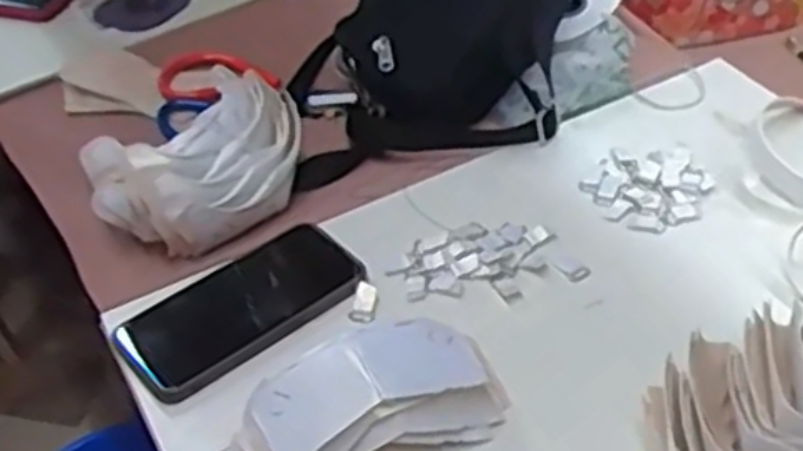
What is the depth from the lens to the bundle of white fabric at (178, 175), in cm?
74.8
